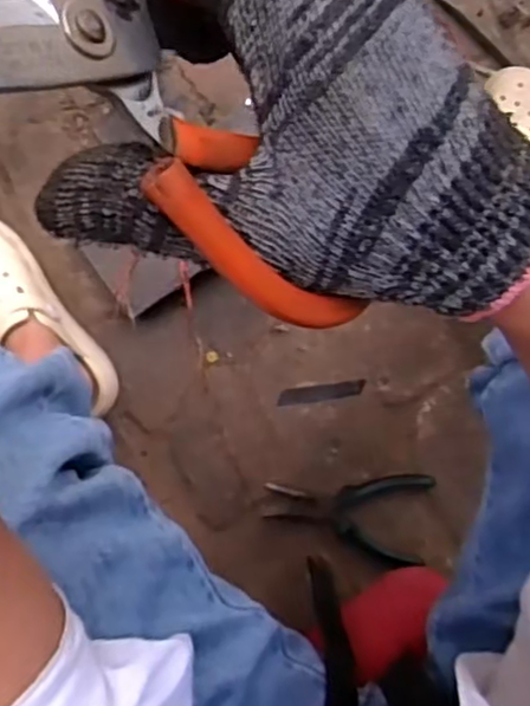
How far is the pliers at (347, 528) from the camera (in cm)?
83.5
